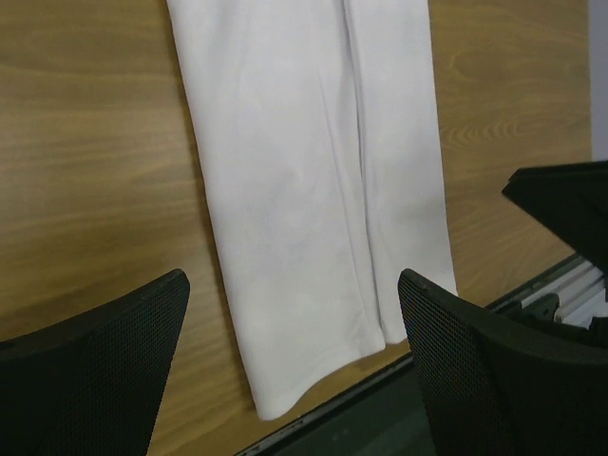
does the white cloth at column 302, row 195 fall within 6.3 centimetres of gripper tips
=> No
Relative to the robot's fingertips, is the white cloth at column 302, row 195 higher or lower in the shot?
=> Higher
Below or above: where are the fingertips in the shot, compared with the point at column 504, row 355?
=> Above
